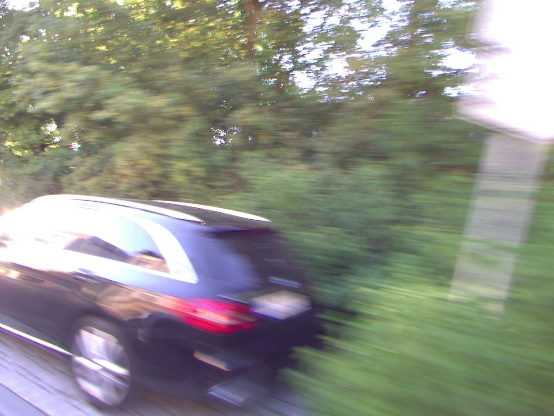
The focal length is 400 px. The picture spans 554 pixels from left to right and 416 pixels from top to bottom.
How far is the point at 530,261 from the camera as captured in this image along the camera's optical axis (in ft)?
6.82

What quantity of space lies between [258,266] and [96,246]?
1.32 m

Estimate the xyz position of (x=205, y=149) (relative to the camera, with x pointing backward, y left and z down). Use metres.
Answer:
(-6.47, 1.13, -0.88)

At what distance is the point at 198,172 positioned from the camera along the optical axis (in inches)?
224

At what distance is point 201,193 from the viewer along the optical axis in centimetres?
607

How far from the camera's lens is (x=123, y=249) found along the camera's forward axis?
9.42 ft

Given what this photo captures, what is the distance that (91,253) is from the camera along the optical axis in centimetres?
306

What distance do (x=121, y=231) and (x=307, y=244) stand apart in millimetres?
1594

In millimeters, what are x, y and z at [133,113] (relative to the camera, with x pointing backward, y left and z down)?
(-5423, 1885, -1184)

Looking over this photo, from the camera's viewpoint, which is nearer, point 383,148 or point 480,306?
point 480,306

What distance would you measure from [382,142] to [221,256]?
9.52 feet

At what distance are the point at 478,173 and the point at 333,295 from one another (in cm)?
239

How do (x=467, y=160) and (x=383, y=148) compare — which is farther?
(x=383, y=148)

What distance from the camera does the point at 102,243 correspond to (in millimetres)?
3149

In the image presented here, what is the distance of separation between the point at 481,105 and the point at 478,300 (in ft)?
3.30

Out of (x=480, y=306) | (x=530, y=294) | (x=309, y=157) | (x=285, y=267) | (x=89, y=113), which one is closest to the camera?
(x=530, y=294)

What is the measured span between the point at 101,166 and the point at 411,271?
25.6 ft

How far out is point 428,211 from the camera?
418cm

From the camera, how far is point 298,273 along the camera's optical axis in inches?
145

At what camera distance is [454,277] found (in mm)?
2982

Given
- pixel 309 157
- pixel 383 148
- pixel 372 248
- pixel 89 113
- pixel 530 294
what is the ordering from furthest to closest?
pixel 309 157 → pixel 89 113 → pixel 383 148 → pixel 372 248 → pixel 530 294

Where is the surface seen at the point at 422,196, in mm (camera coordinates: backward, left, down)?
(-4185, -1514, -112)

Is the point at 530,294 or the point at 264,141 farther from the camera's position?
the point at 264,141
